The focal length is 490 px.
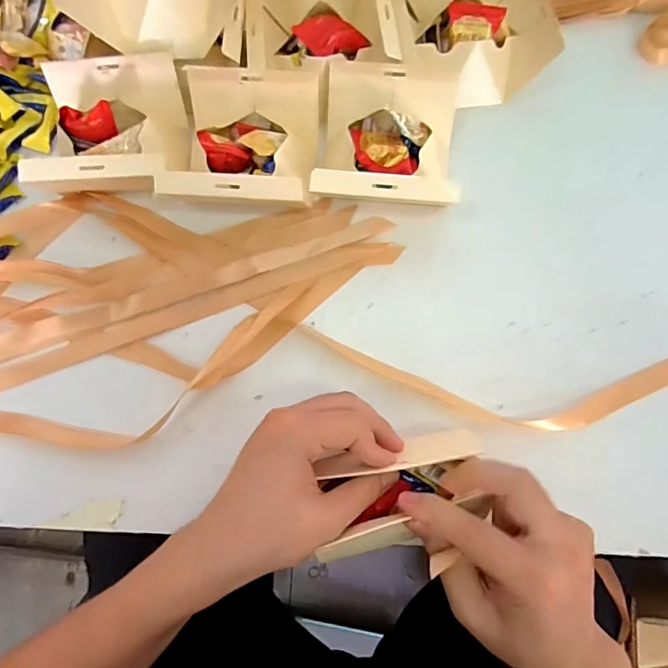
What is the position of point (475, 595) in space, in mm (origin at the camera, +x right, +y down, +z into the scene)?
(86, 159, 299)

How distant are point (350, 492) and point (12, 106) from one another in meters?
0.53

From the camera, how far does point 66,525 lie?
38.2 centimetres

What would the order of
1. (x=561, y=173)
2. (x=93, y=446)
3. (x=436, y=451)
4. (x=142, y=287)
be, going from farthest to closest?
(x=561, y=173), (x=142, y=287), (x=93, y=446), (x=436, y=451)

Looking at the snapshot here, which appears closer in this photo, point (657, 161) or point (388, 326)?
point (388, 326)

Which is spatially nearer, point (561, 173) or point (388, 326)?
point (388, 326)

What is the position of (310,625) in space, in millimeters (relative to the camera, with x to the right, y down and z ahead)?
(-47, 594, 1000)

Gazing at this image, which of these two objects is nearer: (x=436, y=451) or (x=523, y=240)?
(x=436, y=451)

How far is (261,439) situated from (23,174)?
1.041ft

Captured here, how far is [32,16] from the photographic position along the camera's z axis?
55.5 centimetres

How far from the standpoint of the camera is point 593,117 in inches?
20.43

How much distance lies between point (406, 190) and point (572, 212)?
0.612 feet

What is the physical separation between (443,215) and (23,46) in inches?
19.18

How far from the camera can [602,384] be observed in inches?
16.68

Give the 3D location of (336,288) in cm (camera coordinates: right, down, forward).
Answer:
(0.2, -4.2, 45.6)

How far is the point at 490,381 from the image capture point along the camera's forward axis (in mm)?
423

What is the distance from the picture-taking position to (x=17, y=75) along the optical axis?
0.53 metres

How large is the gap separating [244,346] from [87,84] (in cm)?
31.1

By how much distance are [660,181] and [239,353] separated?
44.6cm

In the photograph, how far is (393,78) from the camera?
0.48 meters

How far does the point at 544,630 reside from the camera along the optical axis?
0.28 m

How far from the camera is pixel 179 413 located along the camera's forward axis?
0.41 meters

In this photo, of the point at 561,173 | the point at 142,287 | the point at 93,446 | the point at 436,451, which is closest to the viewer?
the point at 436,451
